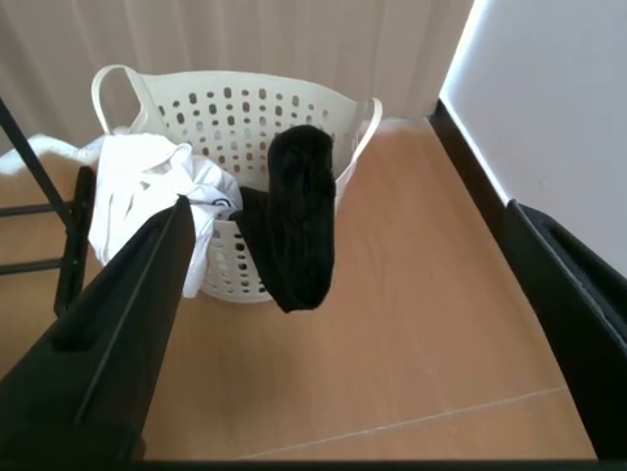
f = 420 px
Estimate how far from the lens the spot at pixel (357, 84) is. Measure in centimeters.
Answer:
Roughly 113.4 cm.
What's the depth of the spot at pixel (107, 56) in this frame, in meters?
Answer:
The spot at pixel (107, 56) sits about 0.967 m away.
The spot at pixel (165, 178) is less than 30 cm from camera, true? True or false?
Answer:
False.
